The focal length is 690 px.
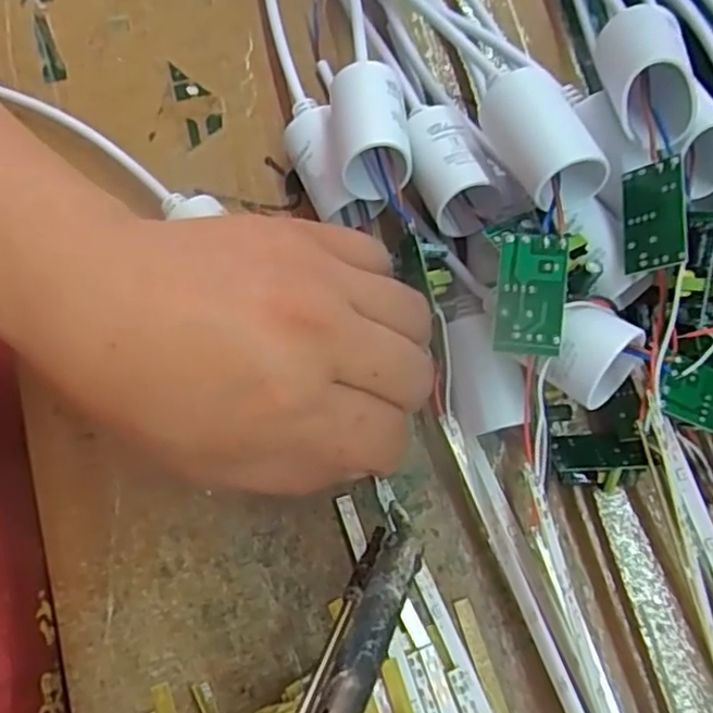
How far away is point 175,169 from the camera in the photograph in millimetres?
293

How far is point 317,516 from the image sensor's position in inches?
10.53

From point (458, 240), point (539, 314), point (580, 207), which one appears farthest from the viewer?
point (458, 240)

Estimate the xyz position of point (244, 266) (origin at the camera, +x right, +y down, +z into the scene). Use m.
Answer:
(-0.033, -0.027, 0.205)

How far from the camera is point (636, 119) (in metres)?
0.224

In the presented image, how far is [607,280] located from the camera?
0.231 m

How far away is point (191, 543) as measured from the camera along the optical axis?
0.868ft

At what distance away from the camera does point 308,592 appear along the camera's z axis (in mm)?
261

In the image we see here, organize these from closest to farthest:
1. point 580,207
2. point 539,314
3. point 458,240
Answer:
1. point 539,314
2. point 580,207
3. point 458,240

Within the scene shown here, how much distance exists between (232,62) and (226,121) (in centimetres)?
2.8

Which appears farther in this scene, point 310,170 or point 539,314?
point 310,170

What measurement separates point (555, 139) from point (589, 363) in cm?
7.1

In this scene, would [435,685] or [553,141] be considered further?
[435,685]

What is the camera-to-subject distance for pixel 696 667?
253mm

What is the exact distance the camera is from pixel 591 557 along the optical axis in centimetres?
26.3

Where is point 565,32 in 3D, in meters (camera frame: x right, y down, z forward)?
(0.094, -0.145, 0.309)

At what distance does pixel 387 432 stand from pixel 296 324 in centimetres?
4.7

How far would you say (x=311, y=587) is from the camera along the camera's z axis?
26.1 cm

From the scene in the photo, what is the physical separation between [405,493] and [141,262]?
132 mm

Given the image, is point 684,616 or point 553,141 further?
point 684,616

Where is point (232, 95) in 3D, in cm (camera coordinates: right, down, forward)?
(-5.4, -11.4, 30.1)

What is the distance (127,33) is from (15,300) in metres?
0.162

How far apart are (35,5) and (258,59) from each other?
10.3cm
